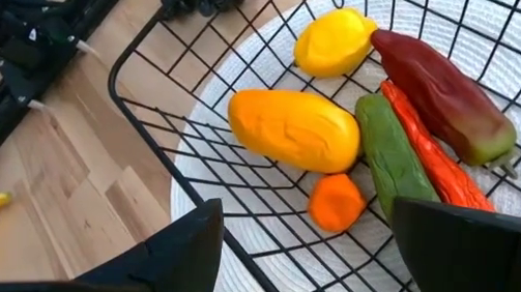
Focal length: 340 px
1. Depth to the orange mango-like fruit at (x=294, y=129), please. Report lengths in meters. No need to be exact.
Approx. 0.24 meters
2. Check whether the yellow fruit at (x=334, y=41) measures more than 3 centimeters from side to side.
Yes
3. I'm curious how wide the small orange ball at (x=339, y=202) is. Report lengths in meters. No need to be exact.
Approx. 0.04 meters
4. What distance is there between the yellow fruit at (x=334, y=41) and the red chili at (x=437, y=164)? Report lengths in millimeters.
Approx. 126 millimeters
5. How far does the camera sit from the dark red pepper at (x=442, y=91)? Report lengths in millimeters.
Approx. 236 millimeters
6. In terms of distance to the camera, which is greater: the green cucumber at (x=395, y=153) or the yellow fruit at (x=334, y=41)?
The yellow fruit
